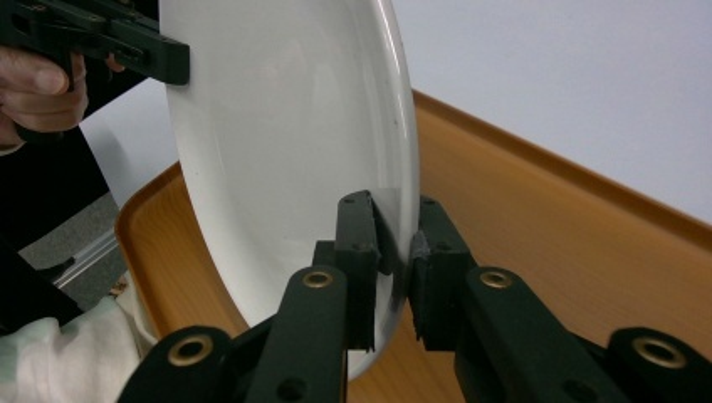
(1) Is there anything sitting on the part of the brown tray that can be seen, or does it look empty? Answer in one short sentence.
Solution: The visible part of the tray looks empty.
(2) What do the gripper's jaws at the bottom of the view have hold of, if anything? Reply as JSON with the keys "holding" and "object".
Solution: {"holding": true, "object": "white plate"}
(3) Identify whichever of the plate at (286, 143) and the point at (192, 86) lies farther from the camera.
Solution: The point at (192, 86).
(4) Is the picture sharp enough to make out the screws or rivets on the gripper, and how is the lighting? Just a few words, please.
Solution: Fairly sharp, somewhat dim indoor lighting
